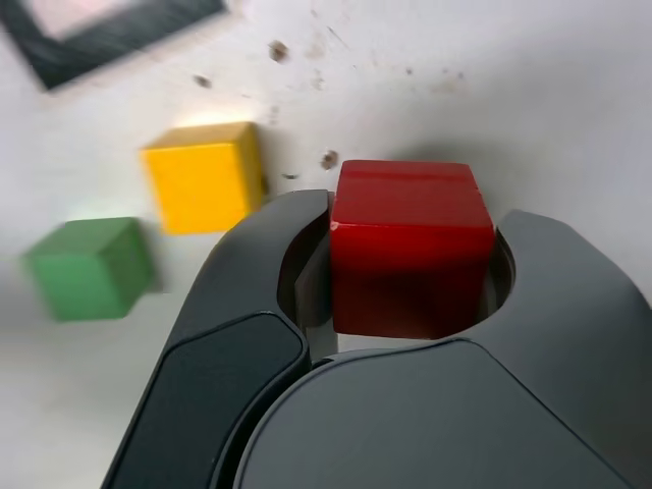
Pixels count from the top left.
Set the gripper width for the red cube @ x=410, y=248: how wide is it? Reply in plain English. For the red cube @ x=410, y=248, the width is 3.8 centimeters.
